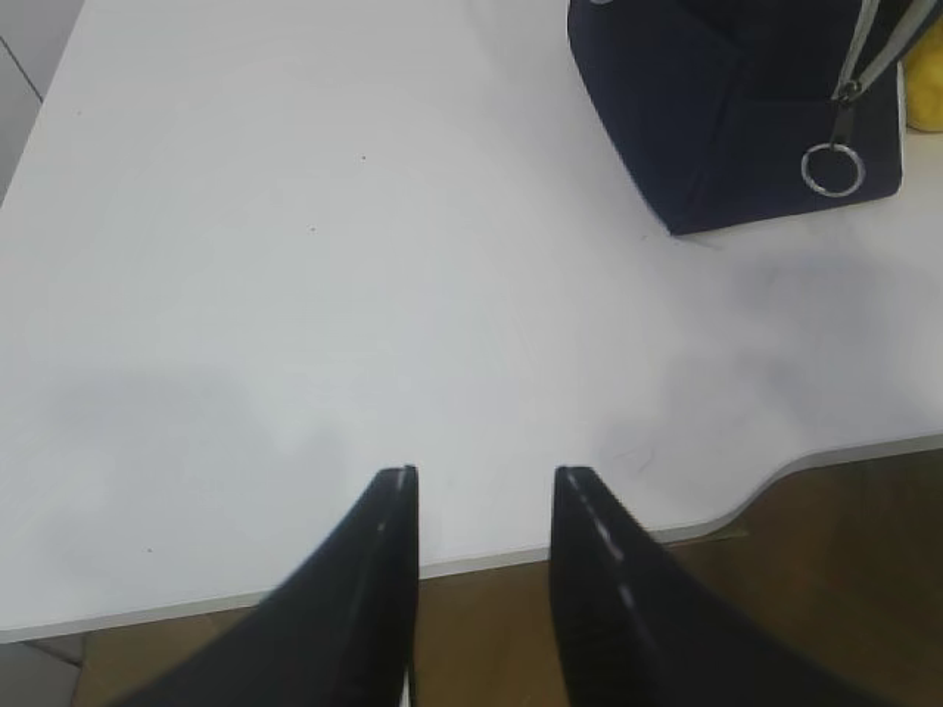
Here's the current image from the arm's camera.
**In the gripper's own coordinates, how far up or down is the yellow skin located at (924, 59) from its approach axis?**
70 mm up

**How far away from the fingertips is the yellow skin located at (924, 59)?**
about 410 mm

